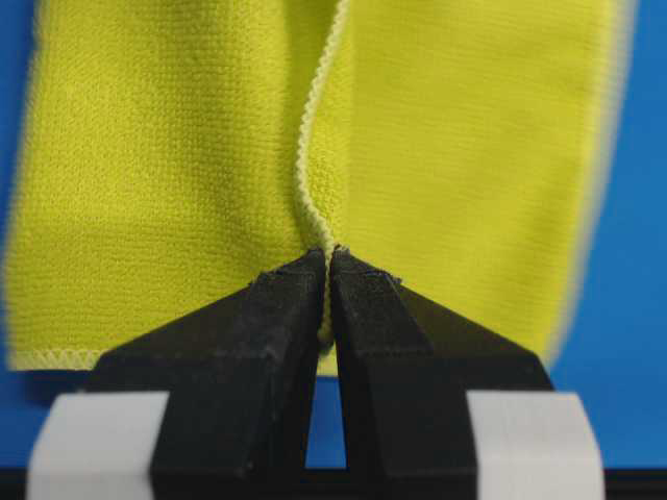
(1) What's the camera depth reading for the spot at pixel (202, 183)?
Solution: ~160 millimetres
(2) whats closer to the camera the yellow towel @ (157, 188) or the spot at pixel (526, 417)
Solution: the spot at pixel (526, 417)
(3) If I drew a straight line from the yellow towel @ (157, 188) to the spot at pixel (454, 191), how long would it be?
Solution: ~71 millimetres
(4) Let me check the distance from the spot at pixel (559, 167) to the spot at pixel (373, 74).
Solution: ~50 millimetres
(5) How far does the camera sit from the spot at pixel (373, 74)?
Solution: ~159 millimetres
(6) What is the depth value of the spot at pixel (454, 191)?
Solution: ~153 millimetres
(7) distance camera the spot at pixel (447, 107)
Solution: ~155 millimetres
